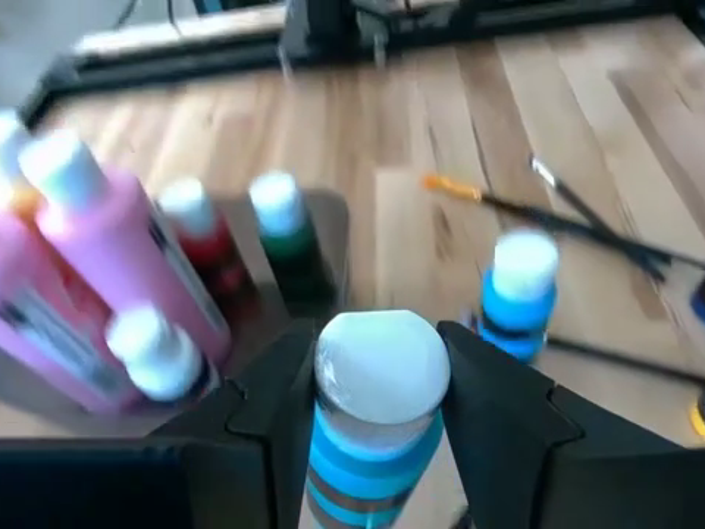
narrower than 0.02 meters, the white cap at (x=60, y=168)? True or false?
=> False
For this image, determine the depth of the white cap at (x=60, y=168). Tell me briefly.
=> The range from the camera to the white cap at (x=60, y=168) is 0.196 meters.
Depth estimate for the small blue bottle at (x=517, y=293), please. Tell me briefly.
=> The camera sees the small blue bottle at (x=517, y=293) at a depth of 0.210 meters.
